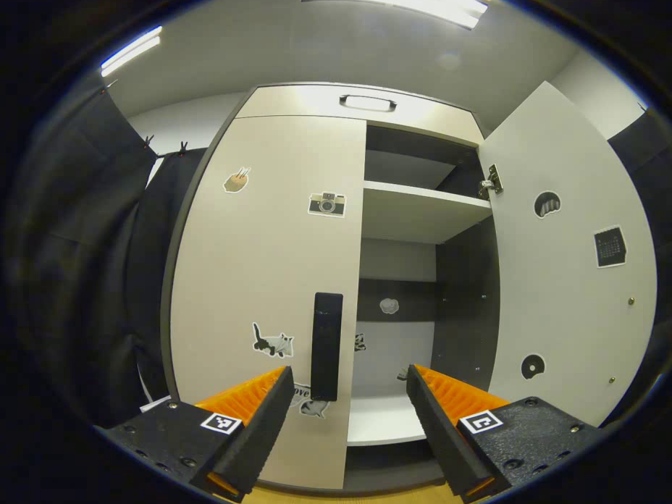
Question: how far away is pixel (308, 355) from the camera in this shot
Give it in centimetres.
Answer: The depth is 25.8 cm.

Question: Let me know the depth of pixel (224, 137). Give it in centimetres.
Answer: The depth is 34.2 cm.

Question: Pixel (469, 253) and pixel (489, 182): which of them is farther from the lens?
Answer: The more distant is pixel (469, 253).

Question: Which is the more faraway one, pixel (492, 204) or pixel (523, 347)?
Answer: Pixel (492, 204) is deeper.

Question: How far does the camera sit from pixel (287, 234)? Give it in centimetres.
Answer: Approximately 29.7 cm.

